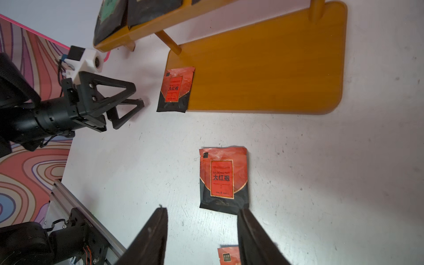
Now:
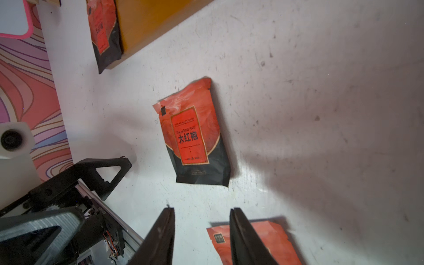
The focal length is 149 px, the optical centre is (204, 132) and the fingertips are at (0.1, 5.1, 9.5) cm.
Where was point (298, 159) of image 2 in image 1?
[289, 208]
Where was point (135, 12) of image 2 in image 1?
[206, 94]
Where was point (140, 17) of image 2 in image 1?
[209, 98]
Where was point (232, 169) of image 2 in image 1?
[249, 206]
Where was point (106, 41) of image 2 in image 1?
[176, 98]
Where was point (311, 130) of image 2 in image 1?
[297, 194]
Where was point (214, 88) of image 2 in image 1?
[248, 154]
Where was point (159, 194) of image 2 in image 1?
[176, 216]
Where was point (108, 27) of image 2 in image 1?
[182, 92]
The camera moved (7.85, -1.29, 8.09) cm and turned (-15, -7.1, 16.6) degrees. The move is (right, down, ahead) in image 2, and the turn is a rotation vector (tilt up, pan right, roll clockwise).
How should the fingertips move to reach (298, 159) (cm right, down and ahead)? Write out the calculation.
Same point in image 1: (289, 208)
Lens distortion: small
With the camera's turn undone = (289, 208) rotated by (15, 7.1, -16.6) degrees = (321, 139)
Shift in x = 321 - 298 = 23 px
Pixels from centre = 321 - 204 = 117 px
Depth = (focal length · move right - pixels from centre · move ahead) / shift = (149 · 7.85 - 117 · 8.09) / 23 = (1169.65 - 946.53) / 23 = 223.12 / 23 = 9.7 cm
Right of the camera = (x - centre x) · depth / focal length = (298 - 204) · 9.7 / 149 = 6.1 cm
Down from the camera = (y - centre y) · depth / focal length = (159 - 132) · 9.7 / 149 = 1.8 cm
Offset = (right, down, depth) - fingertips = (6.1, 1.8, 9.7) - (0.1, 5.1, 9.5) = (6.0, -3.3, 0.2) cm
Between the fingers? no
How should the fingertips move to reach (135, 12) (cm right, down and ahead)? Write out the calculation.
Same point in image 1: (206, 94)
Lens distortion: small
With the camera's turn undone = (206, 94) rotated by (15, 7.1, -16.6) degrees = (207, 47)
Shift in x = 207 - 135 = 72 px
Pixels from centre = 207 - 204 = 3 px
Depth = (focal length · move right - pixels from centre · move ahead) / shift = (149 · 7.85 - 3 · 8.09) / 72 = (1169.65 - 24.27) / 72 = 1145.38 / 72 = 15.9 cm
Right of the camera ≈ -7.4 cm
Down from the camera ≈ -12.0 cm
Offset = (right, down, depth) - fingertips = (-7.4, -12.0, 15.9) - (0.1, 5.1, 9.5) = (-7.5, -17.1, 6.4) cm
Between the fingers? no
